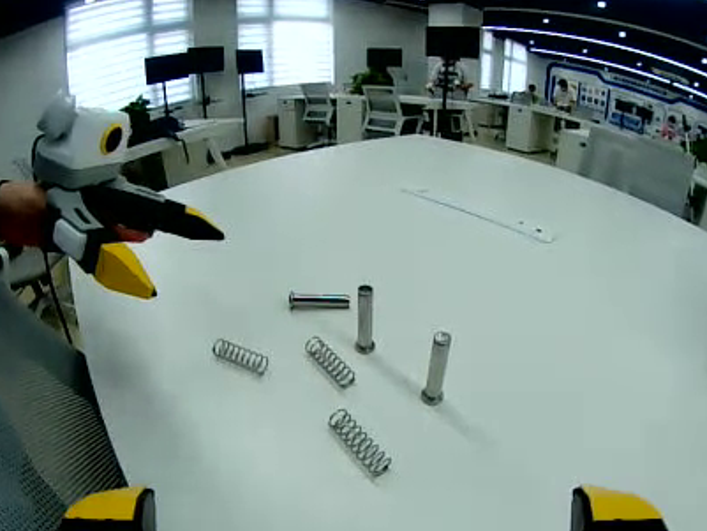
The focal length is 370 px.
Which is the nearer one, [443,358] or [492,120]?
[443,358]

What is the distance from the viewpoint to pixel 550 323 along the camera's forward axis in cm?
34.0

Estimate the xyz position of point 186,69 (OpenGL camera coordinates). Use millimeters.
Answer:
(-1944, 2367, -3636)

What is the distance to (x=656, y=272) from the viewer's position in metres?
0.444

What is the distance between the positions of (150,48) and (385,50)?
3.247m

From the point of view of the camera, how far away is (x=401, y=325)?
1.122 ft

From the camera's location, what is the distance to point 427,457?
0.709 ft

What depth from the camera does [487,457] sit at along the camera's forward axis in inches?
8.36

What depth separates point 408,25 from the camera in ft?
18.299

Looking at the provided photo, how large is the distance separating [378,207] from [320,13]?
17.862ft

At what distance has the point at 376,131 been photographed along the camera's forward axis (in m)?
3.623

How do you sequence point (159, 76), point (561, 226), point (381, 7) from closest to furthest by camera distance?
point (561, 226)
point (159, 76)
point (381, 7)

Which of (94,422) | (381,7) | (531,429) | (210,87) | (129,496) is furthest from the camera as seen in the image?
(381,7)

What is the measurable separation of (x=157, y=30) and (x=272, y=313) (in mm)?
4797

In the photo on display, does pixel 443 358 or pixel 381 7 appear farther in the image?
pixel 381 7

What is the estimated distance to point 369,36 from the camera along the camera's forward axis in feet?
16.999

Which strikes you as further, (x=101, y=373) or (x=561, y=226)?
(x=561, y=226)

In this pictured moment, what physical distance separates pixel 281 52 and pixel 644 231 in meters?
5.122

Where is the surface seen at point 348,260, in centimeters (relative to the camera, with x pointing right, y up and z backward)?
(-0.6, 0.7, -45.7)

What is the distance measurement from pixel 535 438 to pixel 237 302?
0.310 meters

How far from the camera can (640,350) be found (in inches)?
11.68

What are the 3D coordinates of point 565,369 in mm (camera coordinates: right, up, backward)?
(187, -86, -281)

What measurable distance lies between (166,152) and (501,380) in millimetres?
2862
